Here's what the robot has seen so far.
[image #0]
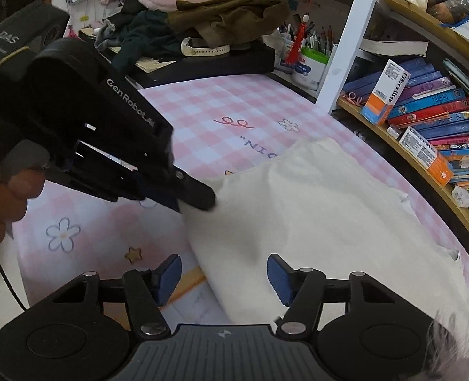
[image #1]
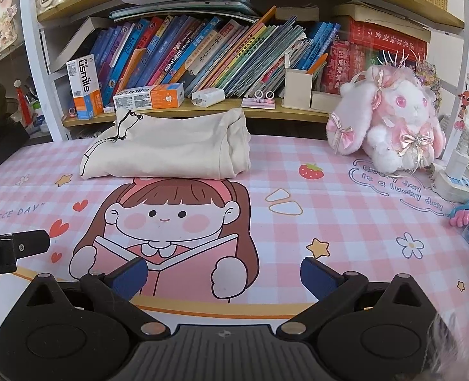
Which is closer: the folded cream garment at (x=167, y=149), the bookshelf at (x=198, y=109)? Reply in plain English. For the folded cream garment at (x=167, y=149) versus the bookshelf at (x=198, y=109), closer to the camera is the folded cream garment.
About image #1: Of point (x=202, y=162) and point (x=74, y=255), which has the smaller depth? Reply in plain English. Between point (x=202, y=162) and point (x=74, y=255), the one more in the foreground is point (x=74, y=255).
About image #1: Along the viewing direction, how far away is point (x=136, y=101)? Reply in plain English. The distance between the lens and point (x=136, y=101) is 0.438 m.
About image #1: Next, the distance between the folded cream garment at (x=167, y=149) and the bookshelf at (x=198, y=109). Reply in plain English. The bookshelf at (x=198, y=109) lies at a distance from the folded cream garment at (x=167, y=149) of about 0.163 m.
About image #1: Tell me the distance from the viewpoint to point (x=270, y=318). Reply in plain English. The camera sees point (x=270, y=318) at a depth of 0.176 m.
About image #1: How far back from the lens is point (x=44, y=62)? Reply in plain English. Point (x=44, y=62) has a depth from the camera of 0.357 m.
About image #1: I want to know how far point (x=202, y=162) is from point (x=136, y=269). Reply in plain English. The straight-line distance between point (x=202, y=162) and point (x=136, y=269) is 0.209 m.
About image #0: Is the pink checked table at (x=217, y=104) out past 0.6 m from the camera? no
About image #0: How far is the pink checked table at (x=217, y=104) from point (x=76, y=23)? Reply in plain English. The pink checked table at (x=217, y=104) and point (x=76, y=23) are 2.153 m apart.
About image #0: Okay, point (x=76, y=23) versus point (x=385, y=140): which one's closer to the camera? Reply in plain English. Of point (x=76, y=23) and point (x=385, y=140), the camera is closer to point (x=385, y=140).
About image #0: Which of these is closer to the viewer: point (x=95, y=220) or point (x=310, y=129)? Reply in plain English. Between point (x=95, y=220) and point (x=310, y=129), the lens is nearest to point (x=95, y=220).
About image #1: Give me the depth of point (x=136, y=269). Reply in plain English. In camera coordinates, point (x=136, y=269) has a depth of 0.107 m.
